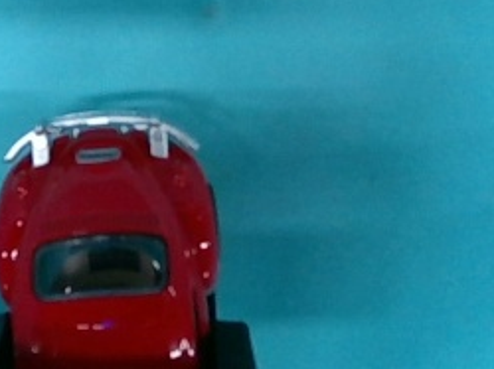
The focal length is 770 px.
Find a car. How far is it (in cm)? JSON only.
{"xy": [107, 221], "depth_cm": 13.8}
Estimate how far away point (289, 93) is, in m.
0.193
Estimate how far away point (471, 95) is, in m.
0.196
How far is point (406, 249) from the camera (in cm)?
21.0
